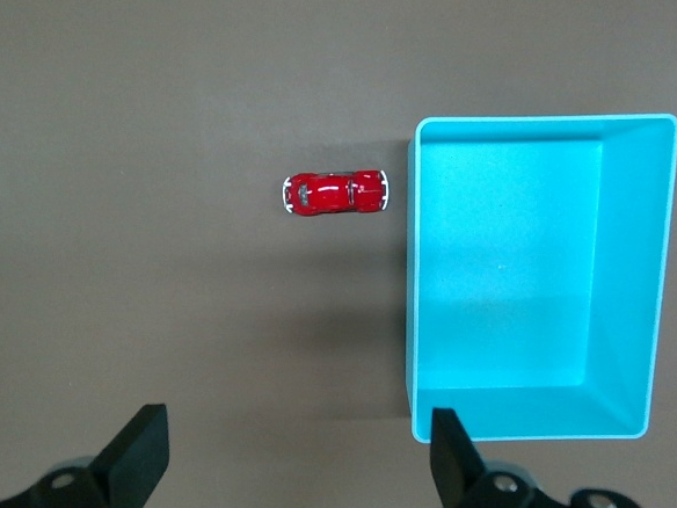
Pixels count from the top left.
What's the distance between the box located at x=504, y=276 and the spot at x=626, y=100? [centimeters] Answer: 23.7 cm.
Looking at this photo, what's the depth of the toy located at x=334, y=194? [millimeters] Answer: 476 mm.
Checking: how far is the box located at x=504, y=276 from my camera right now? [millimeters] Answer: 530 mm.
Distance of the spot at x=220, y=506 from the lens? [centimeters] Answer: 57.8 cm.
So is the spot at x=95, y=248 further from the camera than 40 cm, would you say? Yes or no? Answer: Yes.
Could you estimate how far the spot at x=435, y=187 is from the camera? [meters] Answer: 0.514 m.
